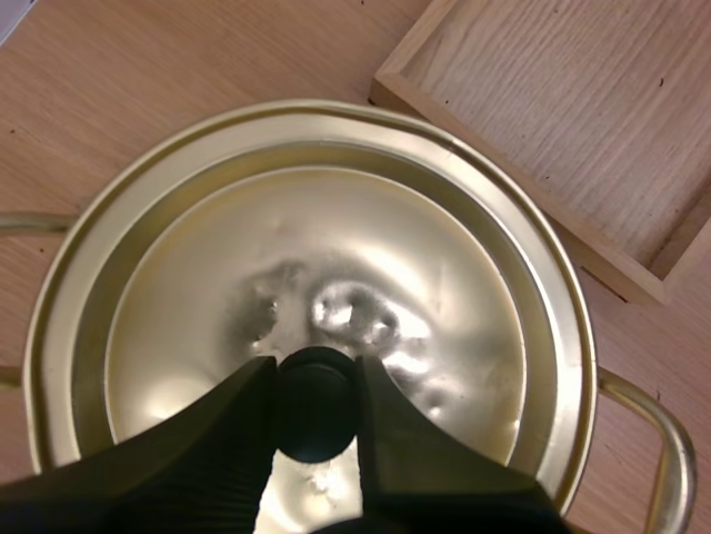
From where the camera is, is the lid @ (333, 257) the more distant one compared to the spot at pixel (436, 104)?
No
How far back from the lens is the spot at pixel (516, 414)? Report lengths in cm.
14.0 cm
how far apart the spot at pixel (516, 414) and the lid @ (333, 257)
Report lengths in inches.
3.1 in
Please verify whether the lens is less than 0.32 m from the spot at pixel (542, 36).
Yes
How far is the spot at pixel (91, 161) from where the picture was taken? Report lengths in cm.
19.7 cm
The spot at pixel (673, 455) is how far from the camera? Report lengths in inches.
4.6 in
